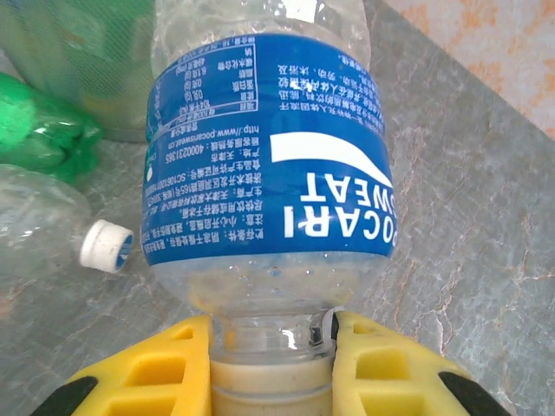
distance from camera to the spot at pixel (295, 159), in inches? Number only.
2.6
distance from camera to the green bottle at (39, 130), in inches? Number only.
8.9
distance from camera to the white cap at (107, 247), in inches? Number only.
8.1
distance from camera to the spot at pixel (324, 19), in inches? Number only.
3.1
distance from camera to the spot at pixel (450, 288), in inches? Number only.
11.4
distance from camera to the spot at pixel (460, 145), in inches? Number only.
15.0
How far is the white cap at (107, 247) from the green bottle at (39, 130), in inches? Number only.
3.8
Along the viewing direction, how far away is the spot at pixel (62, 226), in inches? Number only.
8.0
